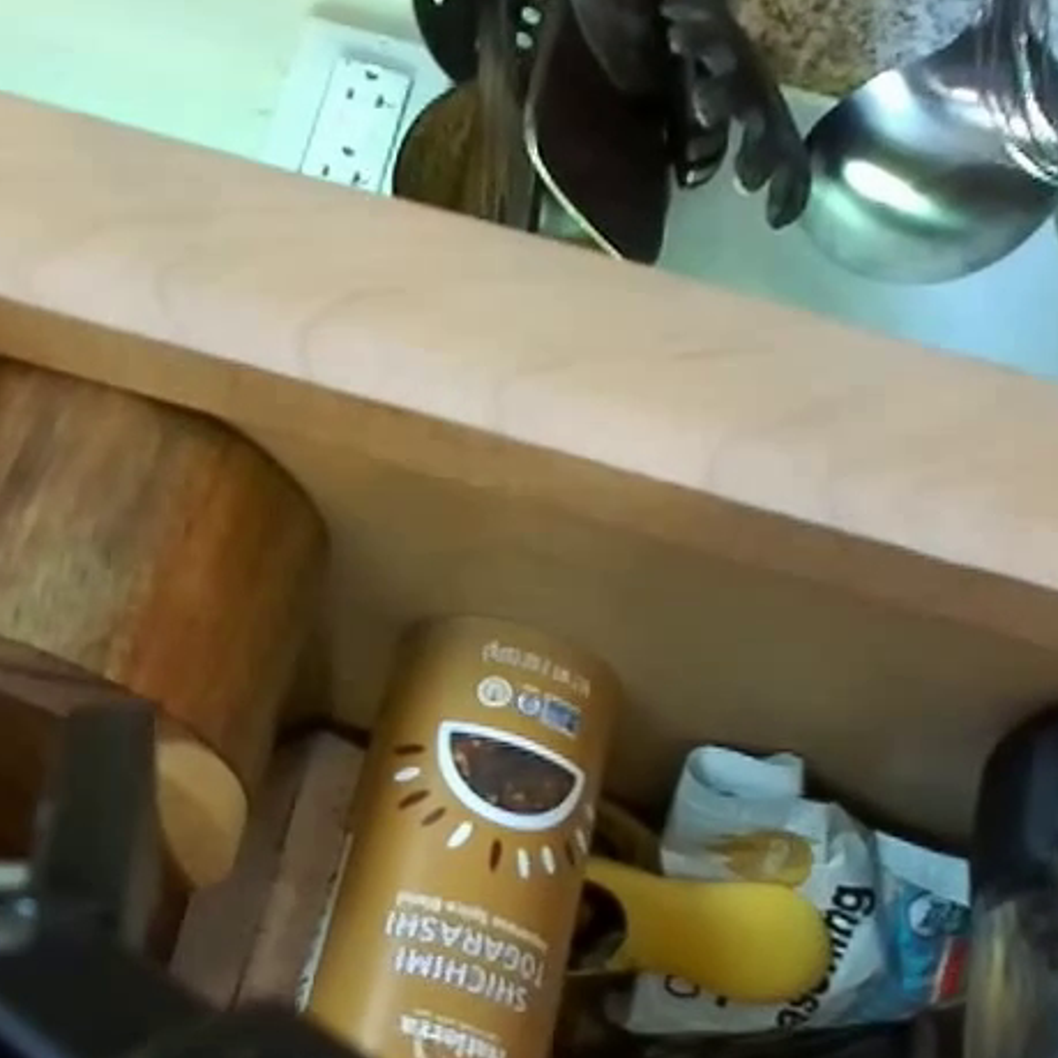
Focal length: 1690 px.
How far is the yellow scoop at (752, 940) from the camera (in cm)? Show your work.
Actual size ≈ 4.5 cm
Opposite edges: (625, 922), (828, 952)
Size in pixels = √((828 - 625)² + (952 - 922)²) = 205 px
Distance = focal length · actual size / size in pixels = 1690 · 4.5 / 205 = 37.1 cm
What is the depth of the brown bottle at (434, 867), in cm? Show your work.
Actual size ≈ 4.5 cm
Opposite edges: (351, 849), (578, 900)
Size in pixels = √((578 - 351)² + (900 - 849)²) = 233 px
Distance = focal length · actual size / size in pixels = 1690 · 4.5 / 233 = 32.6 cm
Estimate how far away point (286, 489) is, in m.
0.31
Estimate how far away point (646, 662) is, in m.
0.34
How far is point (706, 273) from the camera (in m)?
0.71
